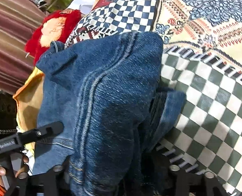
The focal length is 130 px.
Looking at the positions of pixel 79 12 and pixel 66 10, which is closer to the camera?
pixel 79 12

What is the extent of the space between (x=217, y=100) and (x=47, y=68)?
0.683 feet

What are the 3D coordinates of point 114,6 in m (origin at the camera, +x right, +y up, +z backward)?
(-0.013, 0.203, -0.225)

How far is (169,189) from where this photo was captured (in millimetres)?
59

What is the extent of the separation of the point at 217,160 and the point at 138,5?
0.899ft

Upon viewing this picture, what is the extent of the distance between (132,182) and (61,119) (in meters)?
0.135

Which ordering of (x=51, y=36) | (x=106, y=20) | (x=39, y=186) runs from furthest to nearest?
(x=51, y=36) > (x=106, y=20) > (x=39, y=186)

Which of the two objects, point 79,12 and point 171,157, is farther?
point 79,12

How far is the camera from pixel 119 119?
6.5cm

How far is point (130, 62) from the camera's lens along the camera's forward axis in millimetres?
70

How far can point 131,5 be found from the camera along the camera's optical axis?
0.686 ft

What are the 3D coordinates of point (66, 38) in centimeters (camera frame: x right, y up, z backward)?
(-19.8, 22.6, -40.4)

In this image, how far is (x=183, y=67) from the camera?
128 millimetres

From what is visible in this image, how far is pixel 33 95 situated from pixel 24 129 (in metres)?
0.098

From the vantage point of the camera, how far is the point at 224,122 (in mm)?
90

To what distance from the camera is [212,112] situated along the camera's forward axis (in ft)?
0.329

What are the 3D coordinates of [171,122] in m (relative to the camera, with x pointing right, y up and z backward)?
(0.048, -0.023, -0.113)

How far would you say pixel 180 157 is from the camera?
0.345ft

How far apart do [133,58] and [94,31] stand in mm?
227

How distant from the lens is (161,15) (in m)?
0.178

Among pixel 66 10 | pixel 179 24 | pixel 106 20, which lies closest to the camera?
pixel 179 24

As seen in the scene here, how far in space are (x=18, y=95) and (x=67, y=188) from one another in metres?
0.290

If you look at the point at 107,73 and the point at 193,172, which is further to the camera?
the point at 193,172
